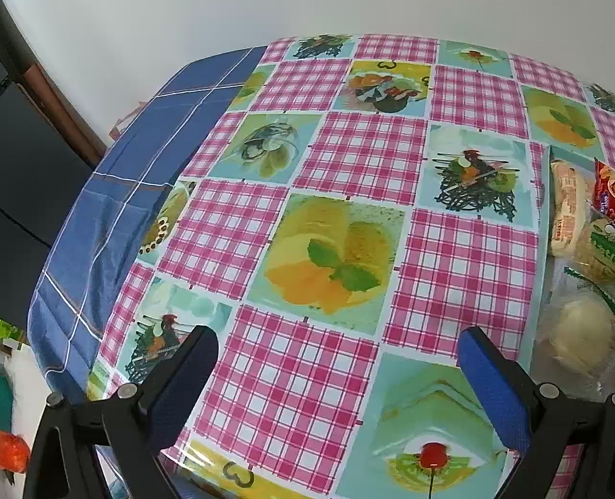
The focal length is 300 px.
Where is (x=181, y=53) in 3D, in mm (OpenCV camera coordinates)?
(-332, -487, 572)

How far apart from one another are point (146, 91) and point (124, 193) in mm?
568

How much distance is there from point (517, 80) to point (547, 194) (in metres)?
0.228

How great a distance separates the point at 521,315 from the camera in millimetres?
183

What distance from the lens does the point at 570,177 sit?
0.179 m

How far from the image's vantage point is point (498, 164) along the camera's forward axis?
9.75 inches

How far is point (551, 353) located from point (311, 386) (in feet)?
0.576

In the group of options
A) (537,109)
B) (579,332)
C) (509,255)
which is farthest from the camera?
(537,109)

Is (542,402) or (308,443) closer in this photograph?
(542,402)

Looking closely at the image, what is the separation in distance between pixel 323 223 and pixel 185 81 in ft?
1.701

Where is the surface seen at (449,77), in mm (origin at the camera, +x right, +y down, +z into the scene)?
(185, -233, 313)

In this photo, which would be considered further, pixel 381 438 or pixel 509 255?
pixel 509 255

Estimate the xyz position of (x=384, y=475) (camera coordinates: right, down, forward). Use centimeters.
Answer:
(4.8, 15.6, 15.3)

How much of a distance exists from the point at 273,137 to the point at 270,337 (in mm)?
239

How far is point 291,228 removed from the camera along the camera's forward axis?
0.901ft

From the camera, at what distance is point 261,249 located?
0.273 m

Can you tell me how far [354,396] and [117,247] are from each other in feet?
1.115

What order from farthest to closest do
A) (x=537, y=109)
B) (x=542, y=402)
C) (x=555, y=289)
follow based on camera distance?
(x=537, y=109)
(x=555, y=289)
(x=542, y=402)

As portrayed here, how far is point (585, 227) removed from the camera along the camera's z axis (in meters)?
0.158

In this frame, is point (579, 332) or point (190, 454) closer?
point (579, 332)

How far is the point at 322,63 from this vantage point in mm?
387

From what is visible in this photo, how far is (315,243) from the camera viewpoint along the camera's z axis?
0.261 metres

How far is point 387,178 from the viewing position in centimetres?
27.3
